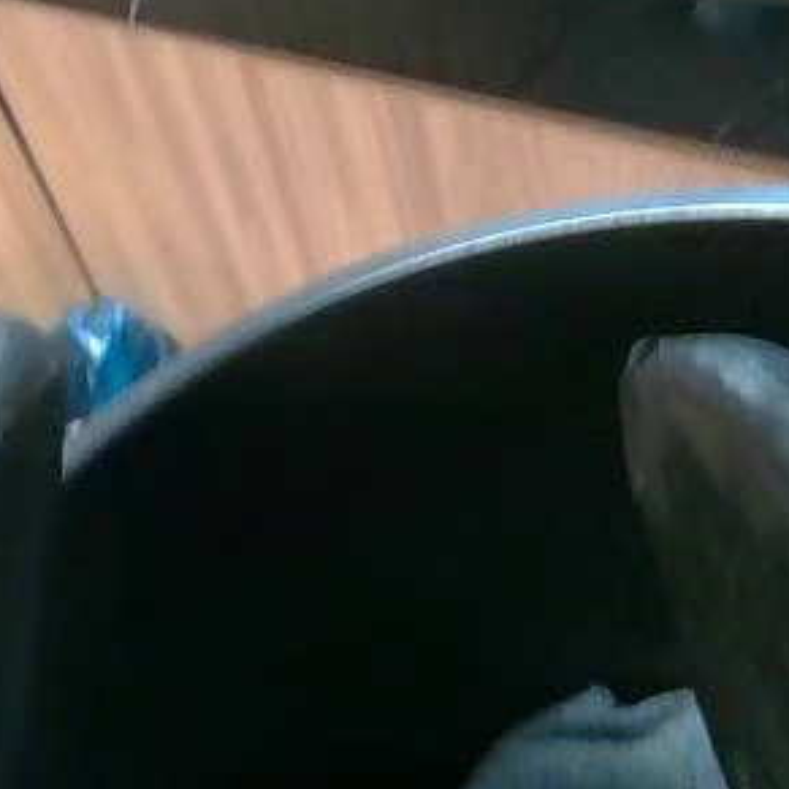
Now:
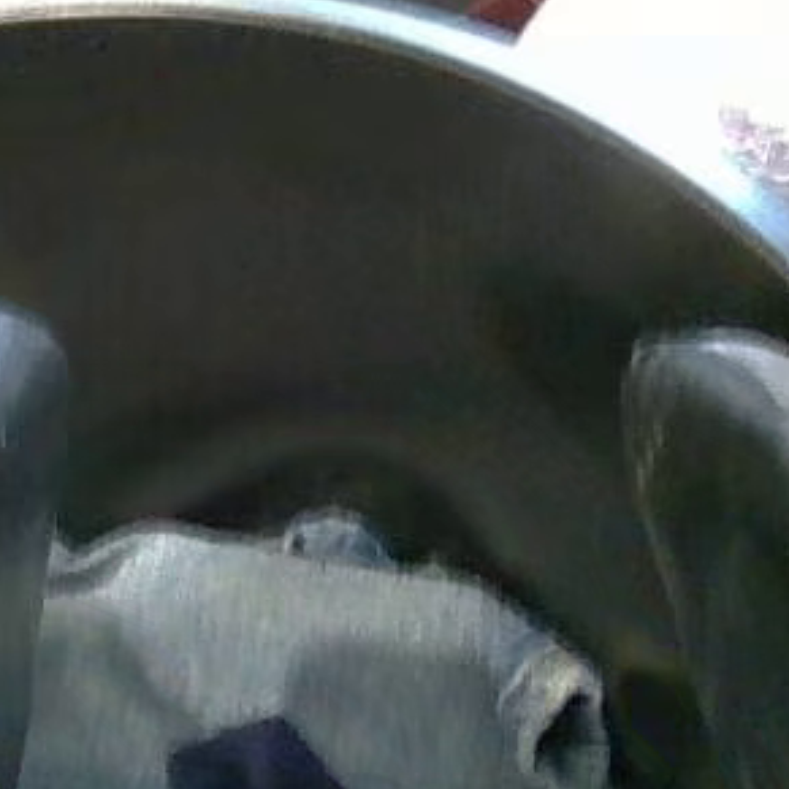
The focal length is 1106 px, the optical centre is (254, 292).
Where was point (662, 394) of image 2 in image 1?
on the gripper
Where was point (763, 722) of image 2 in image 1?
on the gripper
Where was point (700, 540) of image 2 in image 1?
on the gripper
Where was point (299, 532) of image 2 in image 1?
out of view
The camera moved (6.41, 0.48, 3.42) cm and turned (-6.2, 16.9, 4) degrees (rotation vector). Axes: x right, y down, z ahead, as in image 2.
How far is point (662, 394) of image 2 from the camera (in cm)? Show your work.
In image 1: it moves with the camera, so can't triangulate
Depth: about 9.3 cm
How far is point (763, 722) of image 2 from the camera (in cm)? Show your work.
In image 1: it moves with the camera, so can't triangulate
Depth: about 7.7 cm
